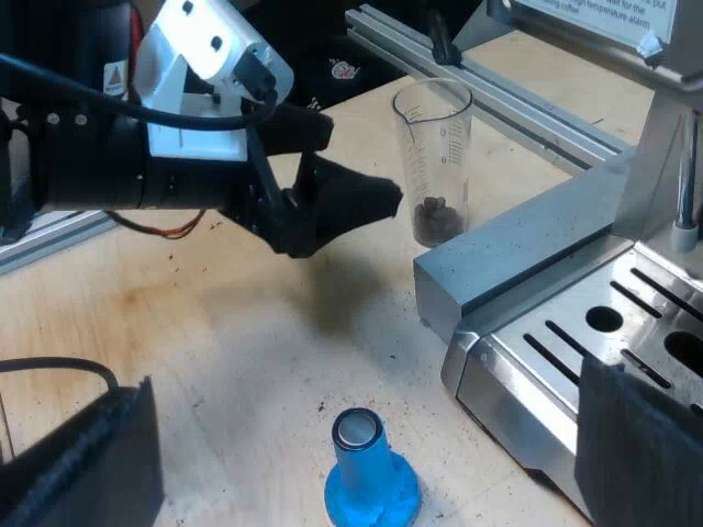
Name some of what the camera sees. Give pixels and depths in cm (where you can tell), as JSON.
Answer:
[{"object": "measuring glass", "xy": [434, 154]}, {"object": "tamper", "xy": [369, 478], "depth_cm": 31.9}, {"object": "tabletop", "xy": [221, 363], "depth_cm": 44.1}, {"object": "espresso machine", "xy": [527, 351], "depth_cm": 34.6}]

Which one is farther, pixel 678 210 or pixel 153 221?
pixel 153 221

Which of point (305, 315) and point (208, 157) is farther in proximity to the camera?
point (305, 315)

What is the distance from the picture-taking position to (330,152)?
60.3 cm

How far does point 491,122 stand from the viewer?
597 mm

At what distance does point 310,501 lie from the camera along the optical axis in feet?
1.190

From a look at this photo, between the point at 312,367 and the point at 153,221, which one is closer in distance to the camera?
the point at 312,367

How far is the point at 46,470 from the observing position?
0.072 metres

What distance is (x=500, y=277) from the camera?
395 mm

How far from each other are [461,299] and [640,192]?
11.5cm

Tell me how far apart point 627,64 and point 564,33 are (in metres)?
0.026

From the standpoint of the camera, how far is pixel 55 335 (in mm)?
480

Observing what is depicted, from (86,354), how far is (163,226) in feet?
0.440

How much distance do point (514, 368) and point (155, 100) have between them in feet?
0.706

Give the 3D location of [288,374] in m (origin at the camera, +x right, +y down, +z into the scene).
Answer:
(-0.046, 0.063, 0.428)

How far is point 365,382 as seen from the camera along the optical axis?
0.415m

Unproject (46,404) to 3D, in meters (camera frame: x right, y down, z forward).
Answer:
(-0.202, 0.083, 0.435)

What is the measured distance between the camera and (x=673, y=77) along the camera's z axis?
19.3 cm
